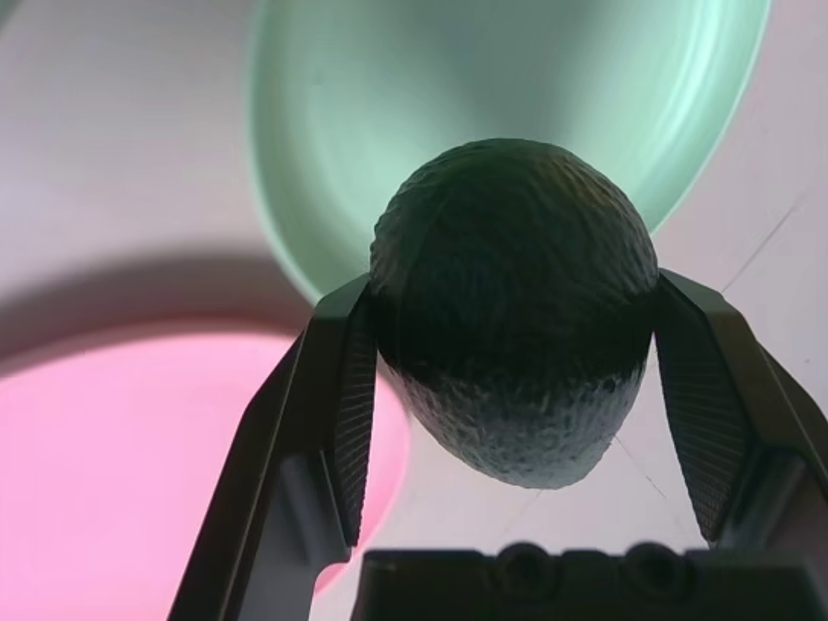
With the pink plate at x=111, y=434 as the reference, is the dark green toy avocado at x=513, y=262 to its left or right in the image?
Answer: right
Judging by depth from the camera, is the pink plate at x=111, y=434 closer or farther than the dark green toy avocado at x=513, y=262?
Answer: farther
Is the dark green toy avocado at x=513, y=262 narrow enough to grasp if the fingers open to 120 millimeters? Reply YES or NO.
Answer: YES.
